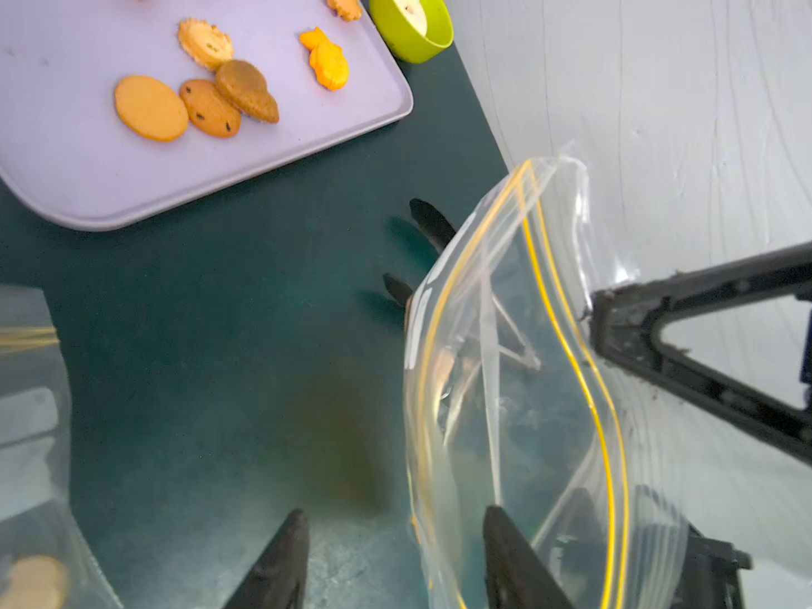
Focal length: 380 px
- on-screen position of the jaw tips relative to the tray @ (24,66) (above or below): below
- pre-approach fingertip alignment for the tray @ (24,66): 20.9 cm left, 11.4 cm up
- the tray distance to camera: 21.0 cm
